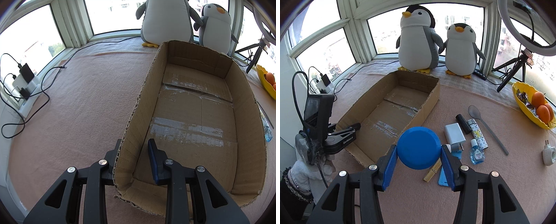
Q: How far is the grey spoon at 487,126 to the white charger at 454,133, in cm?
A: about 10 cm
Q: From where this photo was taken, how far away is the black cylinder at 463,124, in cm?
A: about 23 cm
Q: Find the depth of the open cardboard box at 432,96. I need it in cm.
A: about 24 cm
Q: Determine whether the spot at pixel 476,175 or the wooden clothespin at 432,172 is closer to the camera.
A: the spot at pixel 476,175
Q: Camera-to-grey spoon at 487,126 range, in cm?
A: about 23 cm
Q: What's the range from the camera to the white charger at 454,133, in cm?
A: about 21 cm
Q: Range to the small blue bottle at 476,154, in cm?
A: about 18 cm
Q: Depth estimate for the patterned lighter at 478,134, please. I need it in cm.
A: about 21 cm
